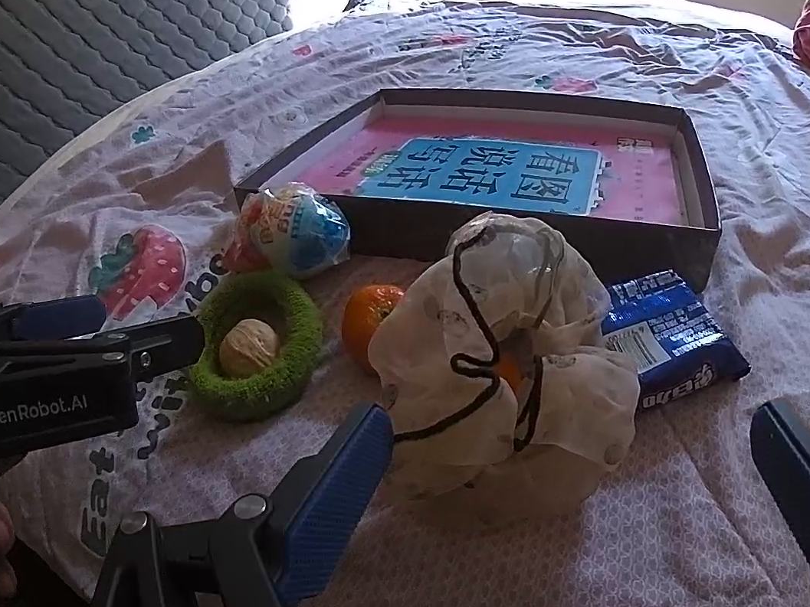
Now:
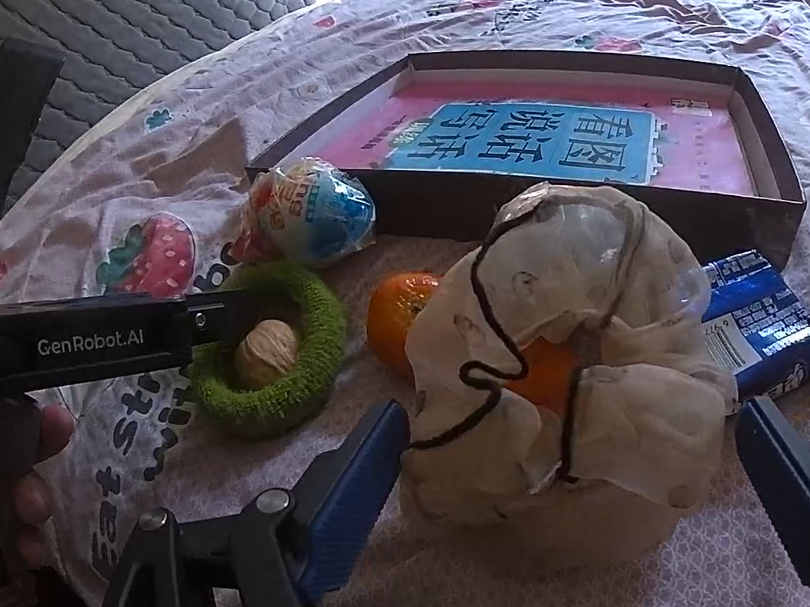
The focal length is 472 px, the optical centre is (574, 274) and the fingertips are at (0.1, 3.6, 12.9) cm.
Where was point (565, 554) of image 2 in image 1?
[507, 511]
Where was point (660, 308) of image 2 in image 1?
[572, 311]
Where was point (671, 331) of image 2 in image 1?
[585, 329]
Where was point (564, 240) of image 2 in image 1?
[502, 260]
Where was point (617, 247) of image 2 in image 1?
[538, 266]
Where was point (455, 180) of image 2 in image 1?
[419, 208]
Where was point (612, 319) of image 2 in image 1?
[542, 320]
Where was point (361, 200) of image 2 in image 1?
[338, 221]
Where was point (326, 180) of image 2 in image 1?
[309, 202]
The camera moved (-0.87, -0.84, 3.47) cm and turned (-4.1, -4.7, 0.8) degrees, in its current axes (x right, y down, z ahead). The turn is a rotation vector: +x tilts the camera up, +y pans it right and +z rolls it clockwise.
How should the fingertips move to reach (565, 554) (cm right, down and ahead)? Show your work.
Match in image 1: (507, 511)
Lens distortion: too large to triangulate
Estimated depth ≈ 11.0 cm
Right of the camera ≈ -0.3 cm
Down from the camera ≈ 7.5 cm
Offset = (right, down, depth) - fingertips = (-0.3, 7.5, 11.0) - (0.1, 3.6, 12.9) = (-0.4, 3.9, -1.9) cm
Is that point where the fingertips would close? no
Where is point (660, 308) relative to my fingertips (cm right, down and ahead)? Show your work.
Match in image 1: (572, 311)
Lens distortion: small
Corrected for the turn = (572, 311) rotated by (4.1, 4.7, -0.8) degrees = (611, 277)
Disparity in x = 611 - 660 = -49 px
Pixels from centre = 611 - 574 = 37 px
Depth = (focal length × move right - pixels from centre × move ahead) / disparity = (472 × (-0.87) - 37 × 3.47) / (-49) = (-410.64 - 128.39) / (-49) = -539.03 / (-49) = 11.0 cm
Right of the camera = (x - centre x) × depth / focal length = (660 - 574) × 11.0 / 472 = 2.0 cm
Down from the camera = (y - centre y) × depth / focal length = (308 - 274) × 11.0 / 472 = 0.8 cm
Offset = (right, down, depth) - fingertips = (2.0, 0.8, 11.0) - (0.1, 3.6, 12.9) = (1.9, -2.8, -1.9) cm
Is that point where the fingertips would close? no
